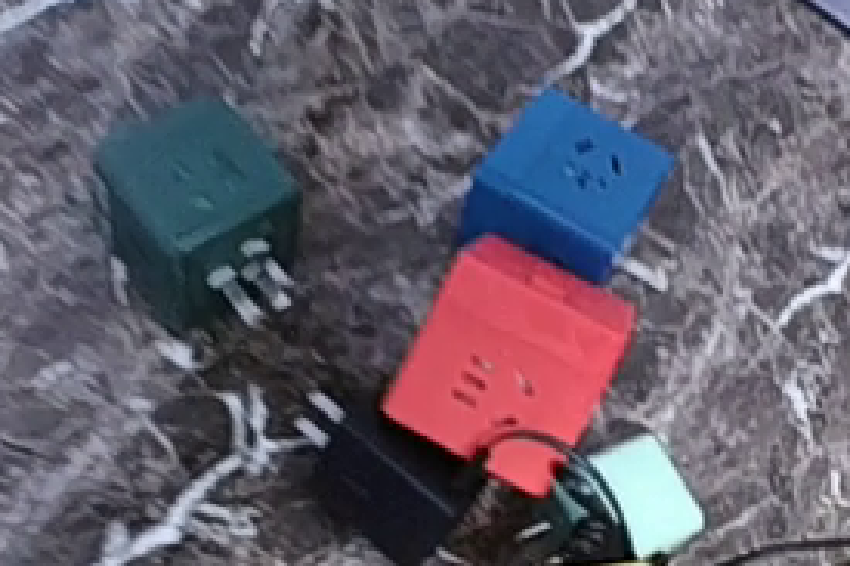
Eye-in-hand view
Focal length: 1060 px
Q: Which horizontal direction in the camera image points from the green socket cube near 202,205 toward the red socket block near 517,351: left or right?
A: Right
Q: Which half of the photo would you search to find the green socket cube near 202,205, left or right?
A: Left
